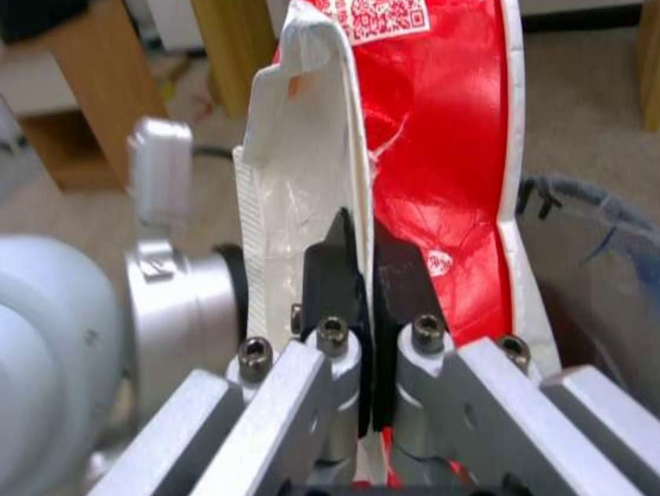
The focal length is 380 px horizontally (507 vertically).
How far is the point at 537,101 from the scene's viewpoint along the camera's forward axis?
43.34 inches

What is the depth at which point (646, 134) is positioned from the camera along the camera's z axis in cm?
91.5

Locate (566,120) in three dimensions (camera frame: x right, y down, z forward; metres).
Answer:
(0.631, -0.256, 1.018)

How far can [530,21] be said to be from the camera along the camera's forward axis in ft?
4.182

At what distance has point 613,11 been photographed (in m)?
1.165

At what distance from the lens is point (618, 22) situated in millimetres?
1173

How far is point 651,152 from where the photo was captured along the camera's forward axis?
2.872 feet

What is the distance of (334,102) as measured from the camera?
0.147 meters

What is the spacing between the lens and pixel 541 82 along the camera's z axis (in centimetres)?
114.9

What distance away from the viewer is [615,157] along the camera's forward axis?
893mm

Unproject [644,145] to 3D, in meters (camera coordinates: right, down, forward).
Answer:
(0.733, -0.180, 0.893)
